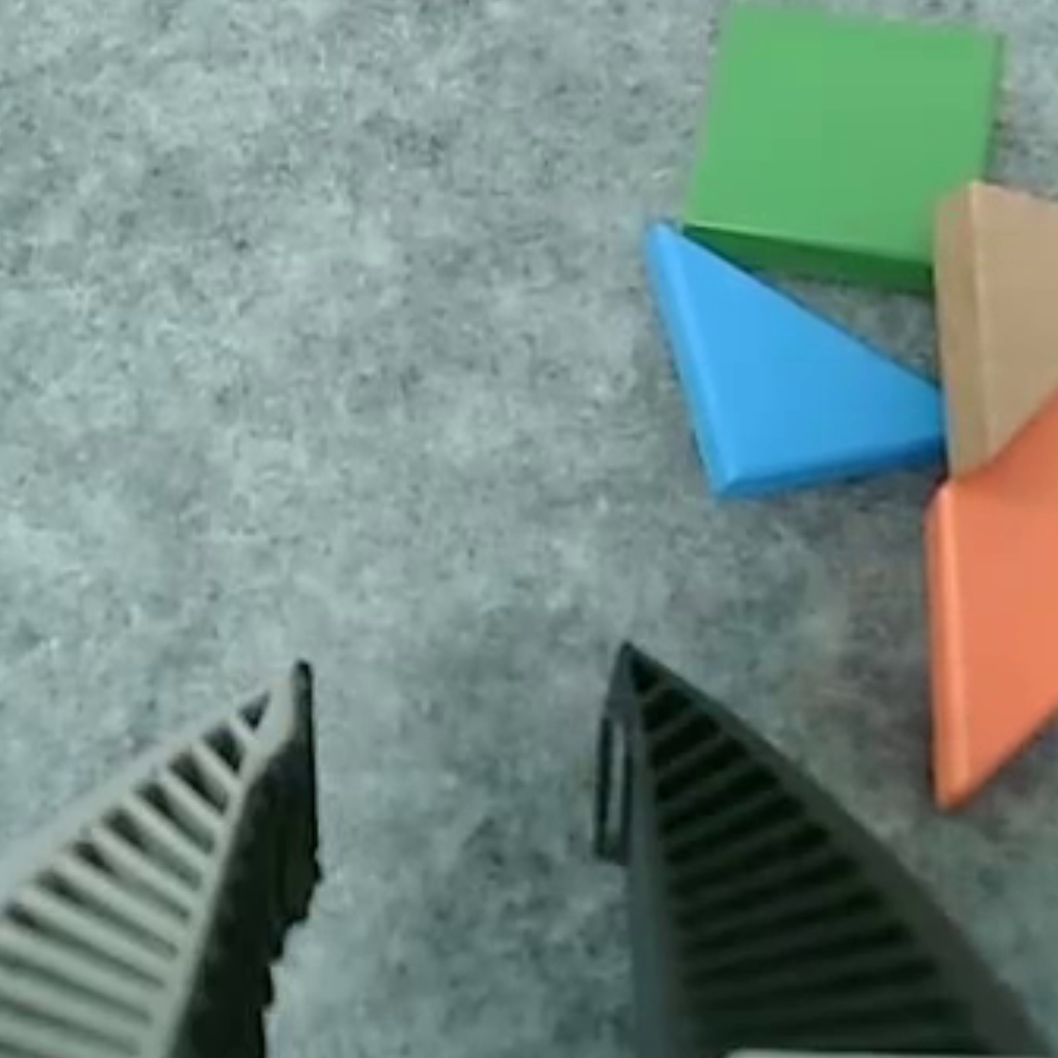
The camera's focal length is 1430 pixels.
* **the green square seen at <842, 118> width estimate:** 0.032 m
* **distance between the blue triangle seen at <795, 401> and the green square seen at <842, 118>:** 0.038 m
